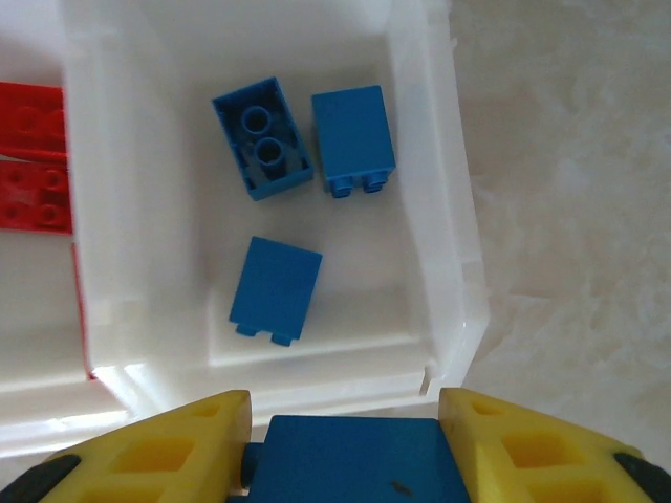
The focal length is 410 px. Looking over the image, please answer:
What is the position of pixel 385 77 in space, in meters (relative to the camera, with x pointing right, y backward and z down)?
(0.025, -0.208, -0.091)

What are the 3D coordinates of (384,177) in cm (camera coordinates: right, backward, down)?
(2.2, -18.7, -3.6)

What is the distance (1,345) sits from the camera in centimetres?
20.2

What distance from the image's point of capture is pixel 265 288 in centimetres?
17.6

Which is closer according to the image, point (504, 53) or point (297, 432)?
point (297, 432)

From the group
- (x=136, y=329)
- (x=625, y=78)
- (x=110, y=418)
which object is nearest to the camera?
(x=136, y=329)

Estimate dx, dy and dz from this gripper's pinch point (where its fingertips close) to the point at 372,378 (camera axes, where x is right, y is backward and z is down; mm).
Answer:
(14, -74, 15)

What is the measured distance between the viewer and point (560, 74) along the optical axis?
22.4 centimetres

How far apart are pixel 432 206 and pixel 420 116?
0.03 meters

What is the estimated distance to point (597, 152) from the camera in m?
0.22

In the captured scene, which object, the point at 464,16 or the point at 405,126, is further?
the point at 464,16

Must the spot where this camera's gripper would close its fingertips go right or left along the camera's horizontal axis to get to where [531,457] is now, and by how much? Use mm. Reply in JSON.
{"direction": "right", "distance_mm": 33}

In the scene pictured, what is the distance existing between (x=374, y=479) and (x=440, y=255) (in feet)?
0.30

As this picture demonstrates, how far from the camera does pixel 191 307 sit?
180mm

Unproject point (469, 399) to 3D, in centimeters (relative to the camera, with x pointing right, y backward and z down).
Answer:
(2.7, -8.4, 2.9)

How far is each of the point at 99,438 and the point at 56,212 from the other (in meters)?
0.15

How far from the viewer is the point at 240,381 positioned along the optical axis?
17.4 centimetres

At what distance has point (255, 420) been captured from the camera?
0.17 meters

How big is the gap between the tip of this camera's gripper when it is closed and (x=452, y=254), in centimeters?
7.0

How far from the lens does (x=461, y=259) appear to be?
5.42 inches

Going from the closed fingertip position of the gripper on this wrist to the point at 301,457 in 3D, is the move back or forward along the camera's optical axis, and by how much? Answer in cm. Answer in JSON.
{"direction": "back", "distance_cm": 1.9}

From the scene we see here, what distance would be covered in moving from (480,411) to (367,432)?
2.3 centimetres

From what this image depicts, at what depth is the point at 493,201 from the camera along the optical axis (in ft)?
0.72

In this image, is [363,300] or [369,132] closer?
[369,132]

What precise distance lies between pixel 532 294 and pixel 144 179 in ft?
0.63

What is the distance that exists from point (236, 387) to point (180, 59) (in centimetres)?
14.9

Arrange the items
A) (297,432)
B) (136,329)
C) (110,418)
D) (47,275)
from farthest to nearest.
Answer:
(47,275) → (110,418) → (136,329) → (297,432)
